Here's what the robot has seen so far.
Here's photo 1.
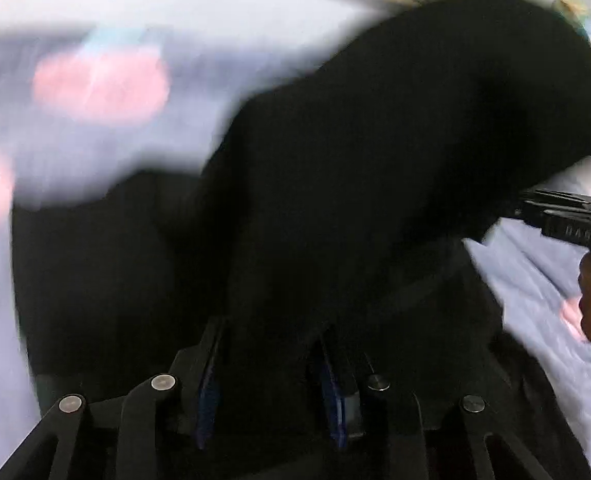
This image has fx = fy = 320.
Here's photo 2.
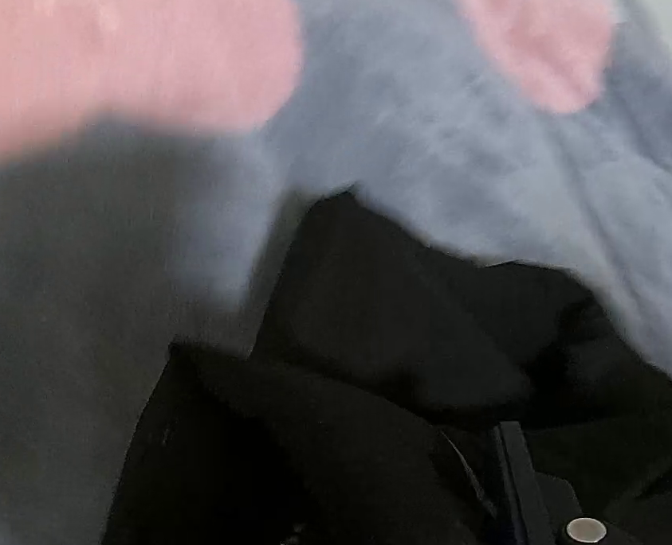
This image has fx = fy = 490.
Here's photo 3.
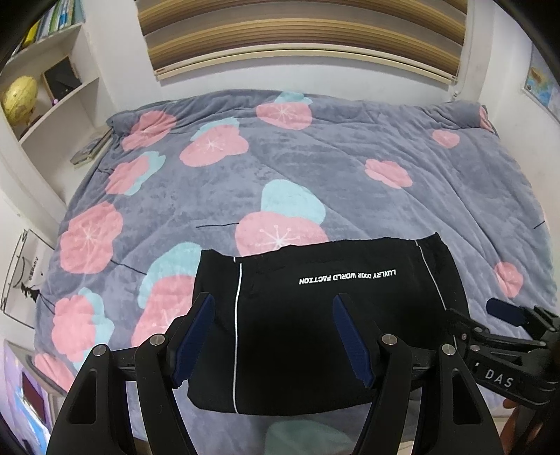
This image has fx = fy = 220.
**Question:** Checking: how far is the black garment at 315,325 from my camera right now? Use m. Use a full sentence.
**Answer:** From the lens, the black garment at 315,325 is about 0.303 metres away.

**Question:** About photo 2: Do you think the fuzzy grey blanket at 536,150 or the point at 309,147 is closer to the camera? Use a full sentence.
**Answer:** Of the fuzzy grey blanket at 536,150 and the point at 309,147, the camera is closer to the point at 309,147.

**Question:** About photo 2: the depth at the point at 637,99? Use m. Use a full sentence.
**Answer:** From the lens, the point at 637,99 is about 0.341 metres away.

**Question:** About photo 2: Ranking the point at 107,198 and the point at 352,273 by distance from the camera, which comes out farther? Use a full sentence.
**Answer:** When the point at 107,198 and the point at 352,273 are compared by camera distance, the farther is the point at 352,273.

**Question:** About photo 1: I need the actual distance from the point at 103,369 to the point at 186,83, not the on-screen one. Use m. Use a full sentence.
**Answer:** Measured point to point, the point at 103,369 and the point at 186,83 are 0.417 metres apart.

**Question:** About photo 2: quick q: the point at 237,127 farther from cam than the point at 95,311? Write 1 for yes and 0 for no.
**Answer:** 1

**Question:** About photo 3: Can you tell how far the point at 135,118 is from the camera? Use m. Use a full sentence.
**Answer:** The camera sees the point at 135,118 at a depth of 0.747 metres.

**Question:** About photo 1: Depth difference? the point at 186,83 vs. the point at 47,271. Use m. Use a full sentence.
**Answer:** Measured from the camera, the point at 186,83 sits behind the point at 47,271 by 0.246 metres.

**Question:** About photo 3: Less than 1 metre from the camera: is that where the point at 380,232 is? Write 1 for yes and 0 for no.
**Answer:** 1

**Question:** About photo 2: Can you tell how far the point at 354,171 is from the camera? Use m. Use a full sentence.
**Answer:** The distance from the camera to the point at 354,171 comes out to 0.188 metres.

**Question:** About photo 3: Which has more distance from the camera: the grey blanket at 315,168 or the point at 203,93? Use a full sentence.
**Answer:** Measured from the camera, the farther of the point at 203,93 and the grey blanket at 315,168 is the point at 203,93.

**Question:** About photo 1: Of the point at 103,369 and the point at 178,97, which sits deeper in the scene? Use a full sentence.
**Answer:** Depth comparison of the point at 103,369 and the point at 178,97: the farther is the point at 178,97.

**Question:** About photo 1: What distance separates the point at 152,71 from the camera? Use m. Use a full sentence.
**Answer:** The distance from the camera to the point at 152,71 comes out to 0.392 metres.

